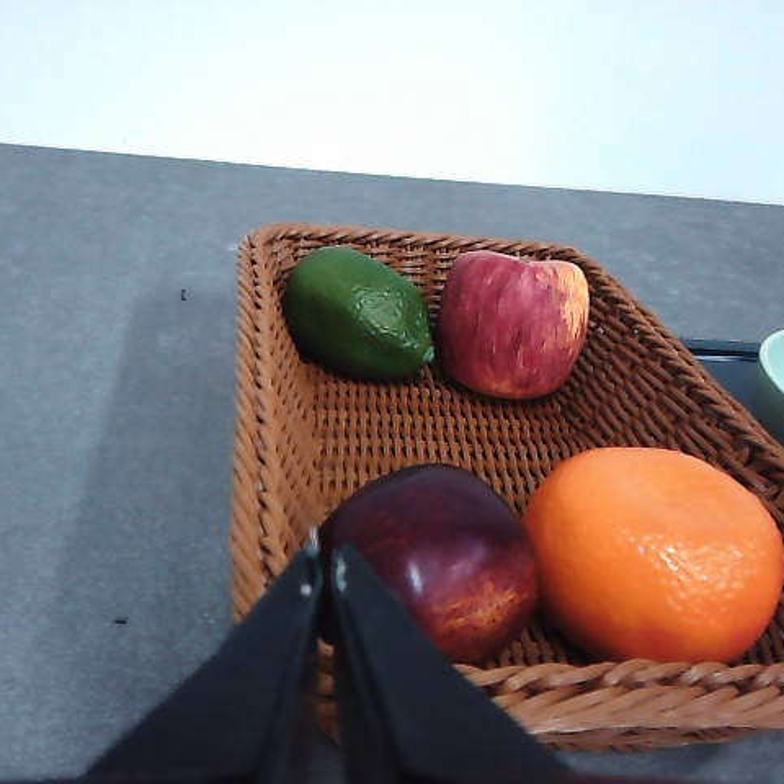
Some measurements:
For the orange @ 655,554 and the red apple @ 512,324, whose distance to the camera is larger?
The red apple is farther.
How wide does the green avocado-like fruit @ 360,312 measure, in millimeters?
Roughly 81 mm.
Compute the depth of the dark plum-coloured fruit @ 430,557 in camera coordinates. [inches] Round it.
About 8 in from the camera.
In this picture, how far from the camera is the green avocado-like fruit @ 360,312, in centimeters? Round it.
35 cm, roughly.
